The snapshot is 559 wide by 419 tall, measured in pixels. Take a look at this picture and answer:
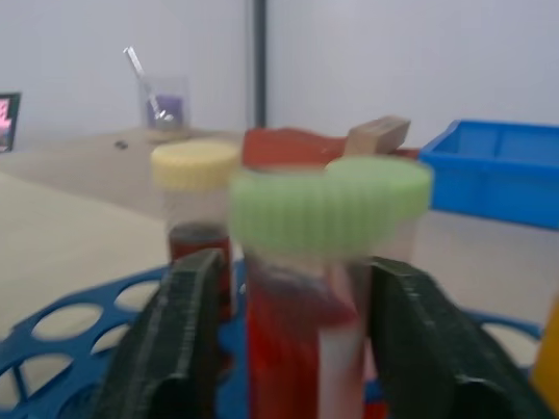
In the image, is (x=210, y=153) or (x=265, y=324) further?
(x=210, y=153)

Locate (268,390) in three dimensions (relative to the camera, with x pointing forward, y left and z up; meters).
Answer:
(0.082, 0.002, -0.037)

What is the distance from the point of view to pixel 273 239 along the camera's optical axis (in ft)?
0.23

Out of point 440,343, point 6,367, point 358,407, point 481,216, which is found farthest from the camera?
point 481,216

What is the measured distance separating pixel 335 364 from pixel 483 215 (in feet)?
1.16

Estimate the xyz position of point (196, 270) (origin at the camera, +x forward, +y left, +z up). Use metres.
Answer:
(0.078, 0.016, -0.012)

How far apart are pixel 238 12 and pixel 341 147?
1.959 feet

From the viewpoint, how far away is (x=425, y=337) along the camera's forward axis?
65 millimetres

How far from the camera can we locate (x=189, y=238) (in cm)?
16.2

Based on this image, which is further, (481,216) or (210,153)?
(481,216)

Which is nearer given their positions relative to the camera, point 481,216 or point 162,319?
point 162,319

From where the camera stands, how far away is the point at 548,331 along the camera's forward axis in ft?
0.44

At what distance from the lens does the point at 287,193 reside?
7.1cm

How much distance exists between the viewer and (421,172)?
0.369 ft

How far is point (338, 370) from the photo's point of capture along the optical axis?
8.0cm

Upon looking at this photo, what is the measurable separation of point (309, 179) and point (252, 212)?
0.01 metres

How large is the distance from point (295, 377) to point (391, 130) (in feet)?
1.43

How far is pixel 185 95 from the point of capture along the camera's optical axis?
0.72 m

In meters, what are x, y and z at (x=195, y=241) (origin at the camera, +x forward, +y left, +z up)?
(0.162, 0.034, -0.013)

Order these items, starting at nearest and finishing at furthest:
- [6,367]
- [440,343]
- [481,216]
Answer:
[440,343] < [6,367] < [481,216]

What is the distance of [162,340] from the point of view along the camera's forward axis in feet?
0.20

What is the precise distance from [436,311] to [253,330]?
34 mm

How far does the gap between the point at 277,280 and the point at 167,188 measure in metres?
0.09
